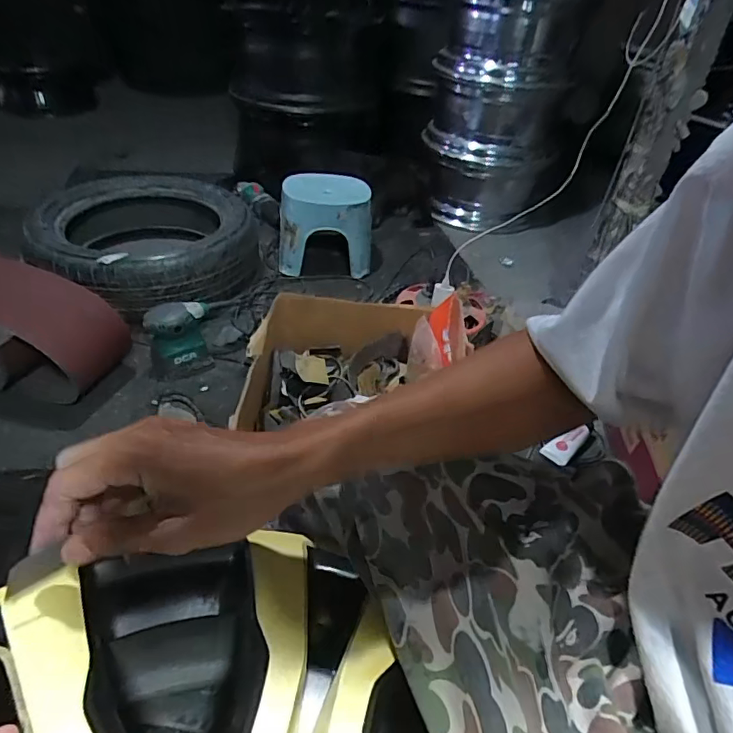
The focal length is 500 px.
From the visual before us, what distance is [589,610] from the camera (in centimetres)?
34.2

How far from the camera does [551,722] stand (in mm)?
308

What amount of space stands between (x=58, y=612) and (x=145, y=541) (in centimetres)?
7.0

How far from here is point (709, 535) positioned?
274mm

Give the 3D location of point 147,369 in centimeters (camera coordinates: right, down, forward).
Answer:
(-47.2, 0.7, 107.0)

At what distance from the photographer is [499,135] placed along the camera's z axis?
153.4cm

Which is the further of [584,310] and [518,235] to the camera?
[518,235]

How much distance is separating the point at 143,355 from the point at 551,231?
4.457 ft

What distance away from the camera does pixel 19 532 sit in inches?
24.65

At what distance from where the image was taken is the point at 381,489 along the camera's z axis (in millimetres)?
358

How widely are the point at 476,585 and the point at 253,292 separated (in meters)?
1.02

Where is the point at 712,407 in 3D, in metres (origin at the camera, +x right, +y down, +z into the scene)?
(0.168, 0.020, 0.240)

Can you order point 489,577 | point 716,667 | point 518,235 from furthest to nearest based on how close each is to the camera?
point 518,235, point 489,577, point 716,667

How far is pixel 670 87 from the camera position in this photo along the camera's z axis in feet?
2.65

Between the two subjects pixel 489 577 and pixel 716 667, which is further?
pixel 489 577

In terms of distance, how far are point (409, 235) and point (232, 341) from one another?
75.4 centimetres

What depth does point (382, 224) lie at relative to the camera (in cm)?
168.8

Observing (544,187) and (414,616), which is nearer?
(414,616)

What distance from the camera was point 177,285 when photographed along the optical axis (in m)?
1.10

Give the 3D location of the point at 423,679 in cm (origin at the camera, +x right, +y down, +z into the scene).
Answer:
(3.5, 18.8, 29.8)

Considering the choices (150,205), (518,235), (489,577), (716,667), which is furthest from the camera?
(518,235)

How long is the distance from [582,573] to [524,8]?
1.40 metres

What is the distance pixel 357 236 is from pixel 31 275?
75.1cm
